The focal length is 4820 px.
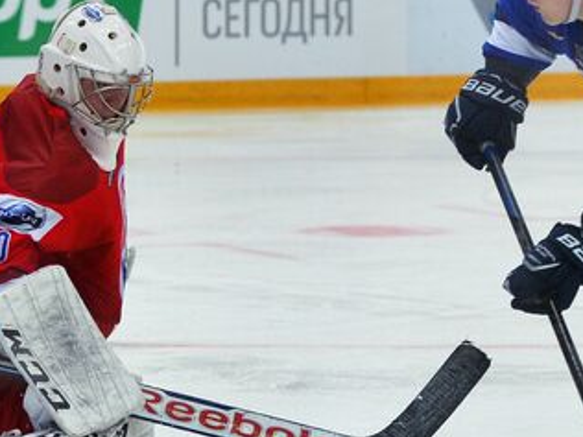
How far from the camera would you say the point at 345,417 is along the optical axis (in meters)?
9.60

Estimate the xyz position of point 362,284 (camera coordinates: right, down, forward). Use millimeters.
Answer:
(198, 185, 13421)

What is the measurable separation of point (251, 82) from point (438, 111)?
0.97 metres

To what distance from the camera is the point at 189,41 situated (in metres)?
23.9

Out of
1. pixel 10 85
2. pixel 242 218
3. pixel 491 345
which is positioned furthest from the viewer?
pixel 10 85

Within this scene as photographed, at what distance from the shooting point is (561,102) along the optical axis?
2559 centimetres

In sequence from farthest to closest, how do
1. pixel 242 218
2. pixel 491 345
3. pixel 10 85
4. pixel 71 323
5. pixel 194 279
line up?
pixel 10 85, pixel 242 218, pixel 194 279, pixel 491 345, pixel 71 323

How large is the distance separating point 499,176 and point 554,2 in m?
0.68

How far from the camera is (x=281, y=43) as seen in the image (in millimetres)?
24212

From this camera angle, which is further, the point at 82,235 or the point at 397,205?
the point at 397,205

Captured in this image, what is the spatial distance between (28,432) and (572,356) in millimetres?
888

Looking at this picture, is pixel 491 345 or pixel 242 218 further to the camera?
pixel 242 218

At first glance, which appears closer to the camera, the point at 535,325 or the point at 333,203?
the point at 535,325

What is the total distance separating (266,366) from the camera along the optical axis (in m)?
10.7

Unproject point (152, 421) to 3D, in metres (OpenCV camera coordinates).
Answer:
(-0.22, 0.32, 7.50)

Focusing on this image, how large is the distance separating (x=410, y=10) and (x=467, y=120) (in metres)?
16.6

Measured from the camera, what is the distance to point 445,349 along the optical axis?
37.1 ft

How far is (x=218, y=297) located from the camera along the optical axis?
12787 millimetres

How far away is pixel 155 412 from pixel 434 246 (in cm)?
758

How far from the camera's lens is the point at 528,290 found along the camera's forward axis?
7.57 metres

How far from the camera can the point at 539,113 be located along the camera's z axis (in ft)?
79.9

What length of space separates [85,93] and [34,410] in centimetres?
52

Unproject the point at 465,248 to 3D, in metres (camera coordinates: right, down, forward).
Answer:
(0.54, 0.09, 14.88)
